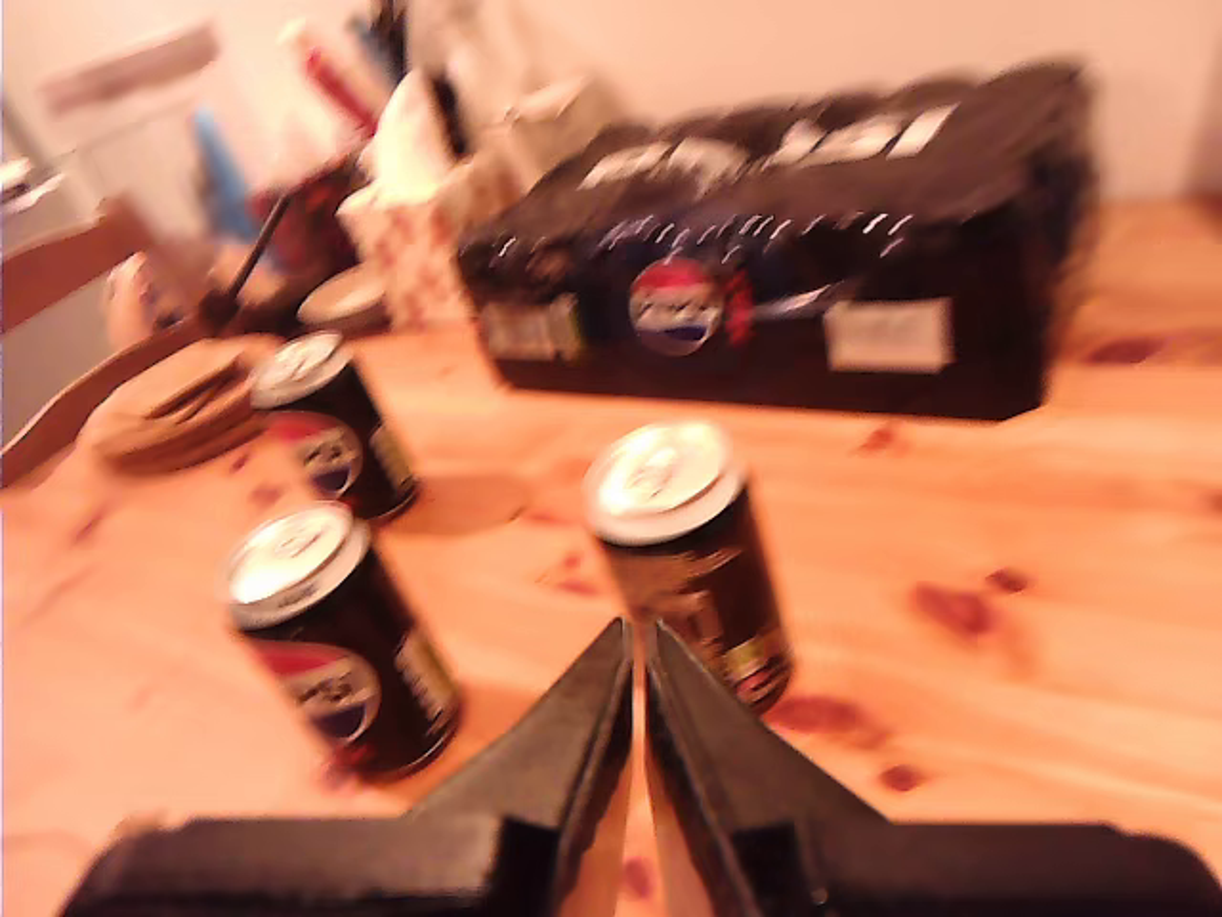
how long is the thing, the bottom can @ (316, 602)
about 0.121 metres

